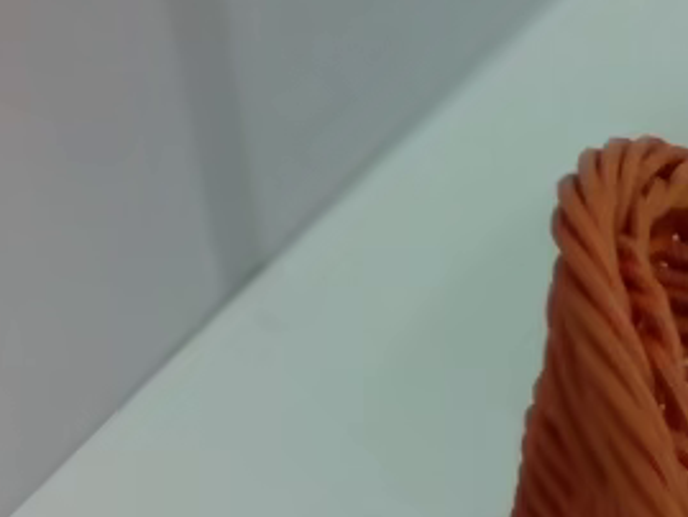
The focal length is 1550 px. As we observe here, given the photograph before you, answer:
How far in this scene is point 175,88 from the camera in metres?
0.446

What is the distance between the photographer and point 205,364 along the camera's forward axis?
495mm

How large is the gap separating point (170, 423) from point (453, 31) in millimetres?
180

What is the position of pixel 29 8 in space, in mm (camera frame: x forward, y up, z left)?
(387, 60, 76)

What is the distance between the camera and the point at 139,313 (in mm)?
475

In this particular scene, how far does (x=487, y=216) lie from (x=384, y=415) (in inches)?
3.72

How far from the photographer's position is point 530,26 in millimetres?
606

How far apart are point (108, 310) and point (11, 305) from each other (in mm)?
41

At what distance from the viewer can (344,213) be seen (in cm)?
54.2

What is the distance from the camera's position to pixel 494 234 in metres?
0.534

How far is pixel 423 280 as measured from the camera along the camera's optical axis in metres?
0.519

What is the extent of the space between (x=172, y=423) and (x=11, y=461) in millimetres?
51

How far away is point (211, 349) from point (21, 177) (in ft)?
0.364

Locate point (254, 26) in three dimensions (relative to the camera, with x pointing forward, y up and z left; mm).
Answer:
(464, 68, 26)

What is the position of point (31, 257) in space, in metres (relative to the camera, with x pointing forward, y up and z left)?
(0.424, 0.000, 0.083)

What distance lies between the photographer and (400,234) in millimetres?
535

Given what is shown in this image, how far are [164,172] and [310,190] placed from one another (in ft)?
0.267

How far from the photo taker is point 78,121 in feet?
1.370
